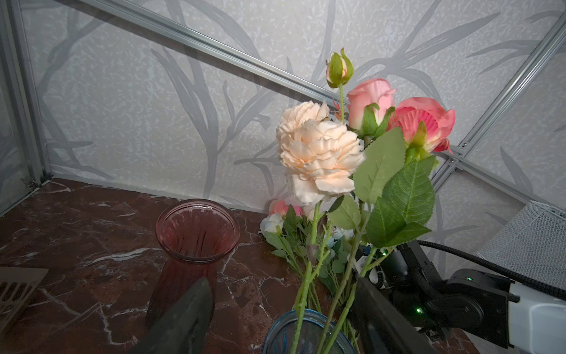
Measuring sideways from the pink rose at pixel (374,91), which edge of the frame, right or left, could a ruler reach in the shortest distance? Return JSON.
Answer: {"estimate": "right"}
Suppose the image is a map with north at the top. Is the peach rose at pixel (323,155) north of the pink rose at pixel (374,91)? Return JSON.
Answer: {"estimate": "no"}
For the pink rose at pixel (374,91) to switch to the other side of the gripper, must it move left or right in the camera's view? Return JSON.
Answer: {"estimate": "left"}
